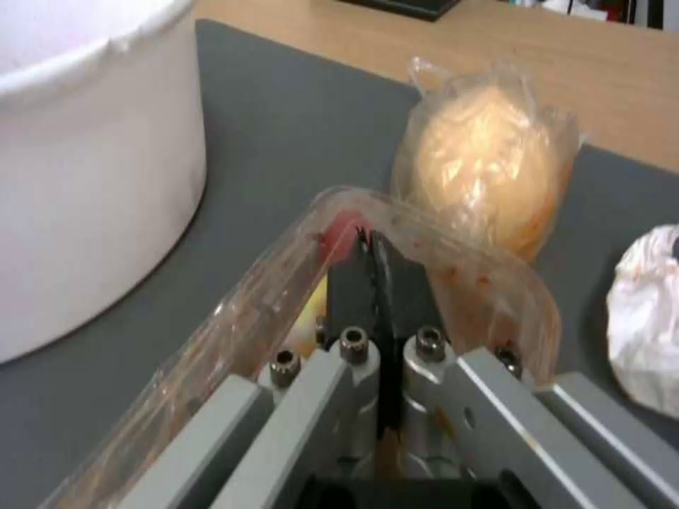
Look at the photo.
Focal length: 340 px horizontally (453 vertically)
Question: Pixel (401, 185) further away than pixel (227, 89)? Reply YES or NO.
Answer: NO

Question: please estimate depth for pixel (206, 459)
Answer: Approx. 6.4 cm

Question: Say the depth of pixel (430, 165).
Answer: Approx. 17.4 cm

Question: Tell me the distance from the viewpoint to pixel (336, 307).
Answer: Approx. 11.1 cm

